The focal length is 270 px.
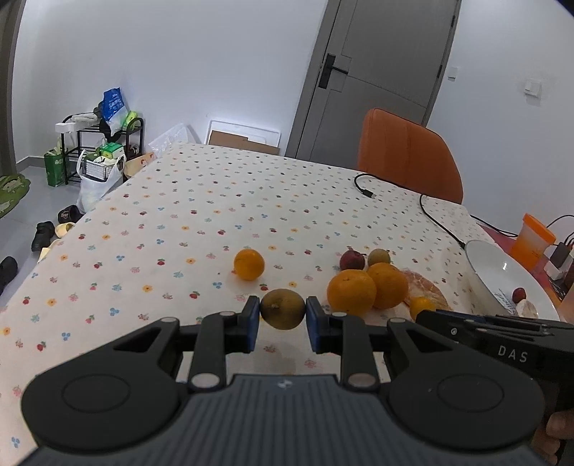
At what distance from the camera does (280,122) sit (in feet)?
5.21

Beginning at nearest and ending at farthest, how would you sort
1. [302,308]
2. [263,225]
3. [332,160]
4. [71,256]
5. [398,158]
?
[302,308] → [71,256] → [263,225] → [398,158] → [332,160]

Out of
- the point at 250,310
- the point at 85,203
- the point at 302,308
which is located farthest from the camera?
the point at 85,203

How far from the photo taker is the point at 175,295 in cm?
18.5

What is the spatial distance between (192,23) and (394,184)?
5.222 ft

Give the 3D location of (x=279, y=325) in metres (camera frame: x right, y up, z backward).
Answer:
(-0.003, -0.047, -0.141)

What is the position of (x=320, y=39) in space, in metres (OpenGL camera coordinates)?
(0.213, 1.207, -1.277)

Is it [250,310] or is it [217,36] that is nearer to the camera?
[250,310]

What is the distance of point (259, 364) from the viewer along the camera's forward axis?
15.8 centimetres

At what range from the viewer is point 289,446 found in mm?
39

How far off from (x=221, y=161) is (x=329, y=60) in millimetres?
1389

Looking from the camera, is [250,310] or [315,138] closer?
[250,310]

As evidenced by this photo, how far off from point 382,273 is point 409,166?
0.64 meters

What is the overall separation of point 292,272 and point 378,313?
0.283 ft

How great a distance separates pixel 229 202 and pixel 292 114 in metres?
1.46

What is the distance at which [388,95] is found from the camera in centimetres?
147.1

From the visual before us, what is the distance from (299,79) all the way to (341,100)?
0.975 feet

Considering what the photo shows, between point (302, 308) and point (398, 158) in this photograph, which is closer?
point (302, 308)

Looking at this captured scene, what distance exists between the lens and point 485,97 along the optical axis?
38.92 inches

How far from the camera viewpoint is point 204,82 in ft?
4.65

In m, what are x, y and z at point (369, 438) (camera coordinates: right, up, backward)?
(0.016, -0.039, -0.039)

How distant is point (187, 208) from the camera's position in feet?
0.94

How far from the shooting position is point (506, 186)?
888 millimetres
